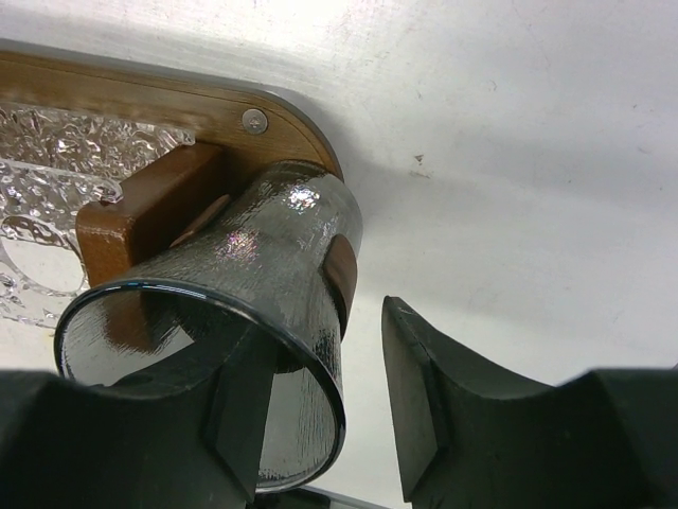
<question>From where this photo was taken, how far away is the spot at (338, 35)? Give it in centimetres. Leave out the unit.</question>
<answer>18.3</answer>
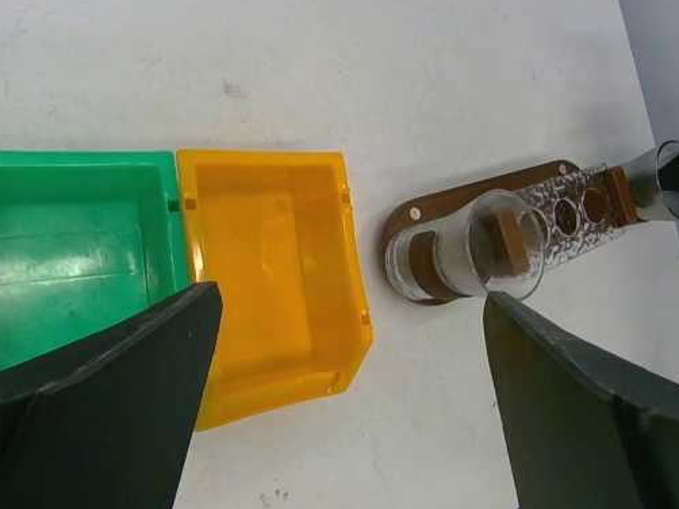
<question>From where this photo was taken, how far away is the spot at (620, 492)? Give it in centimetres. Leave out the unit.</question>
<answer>6.7</answer>
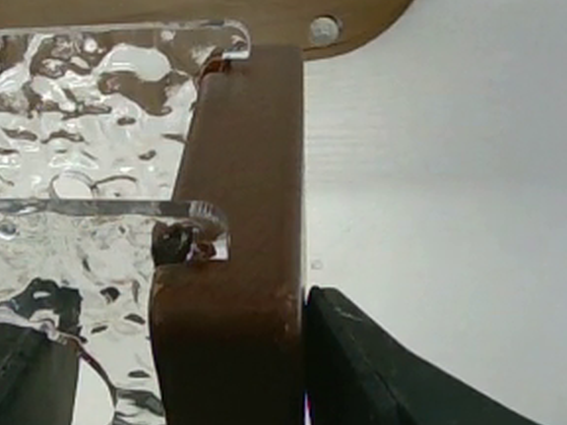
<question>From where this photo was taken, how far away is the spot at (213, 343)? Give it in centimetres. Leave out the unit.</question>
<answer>9.3</answer>
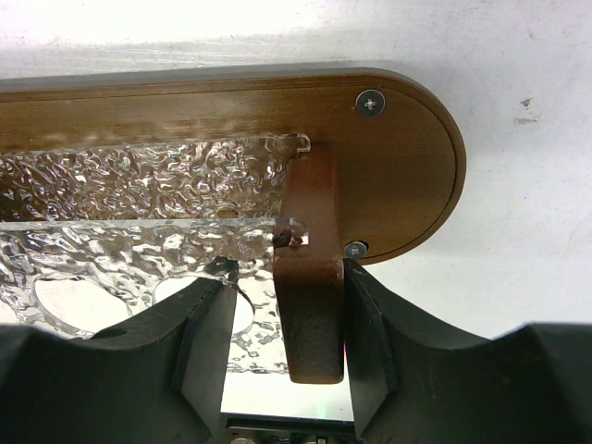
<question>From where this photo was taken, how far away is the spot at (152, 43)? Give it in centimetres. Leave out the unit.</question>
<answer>16.0</answer>
